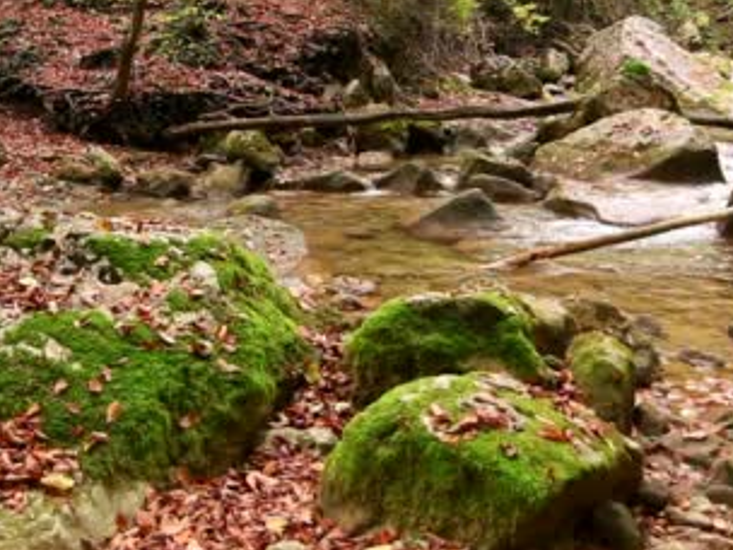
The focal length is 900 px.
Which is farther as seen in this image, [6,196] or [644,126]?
[644,126]

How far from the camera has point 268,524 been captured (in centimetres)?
431

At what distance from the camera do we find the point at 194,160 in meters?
15.5

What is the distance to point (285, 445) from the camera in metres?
5.12

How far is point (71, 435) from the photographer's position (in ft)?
14.4

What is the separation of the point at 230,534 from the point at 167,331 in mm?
1384

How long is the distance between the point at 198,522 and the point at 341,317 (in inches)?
128

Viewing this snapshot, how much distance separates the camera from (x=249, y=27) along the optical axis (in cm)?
1822

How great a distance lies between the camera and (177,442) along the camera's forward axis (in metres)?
4.69

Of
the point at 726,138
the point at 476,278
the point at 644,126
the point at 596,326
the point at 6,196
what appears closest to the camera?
the point at 596,326

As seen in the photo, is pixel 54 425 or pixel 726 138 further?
pixel 726 138

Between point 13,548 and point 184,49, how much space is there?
14.5 meters

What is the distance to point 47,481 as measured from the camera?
408 centimetres

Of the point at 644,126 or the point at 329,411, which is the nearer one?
the point at 329,411

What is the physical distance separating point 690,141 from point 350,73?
25.2 feet

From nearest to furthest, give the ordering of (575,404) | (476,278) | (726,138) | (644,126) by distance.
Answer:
(575,404)
(476,278)
(644,126)
(726,138)

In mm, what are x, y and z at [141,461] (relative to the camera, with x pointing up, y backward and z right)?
(-947, -4487, -1145)

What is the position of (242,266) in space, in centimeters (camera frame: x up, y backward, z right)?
(6, -612, -86)

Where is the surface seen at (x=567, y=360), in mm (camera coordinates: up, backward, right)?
(-561, -6161, 1314)

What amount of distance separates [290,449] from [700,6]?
38390 millimetres

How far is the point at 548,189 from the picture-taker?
14263mm

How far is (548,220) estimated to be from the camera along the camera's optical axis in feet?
41.7

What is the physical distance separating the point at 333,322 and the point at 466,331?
167cm
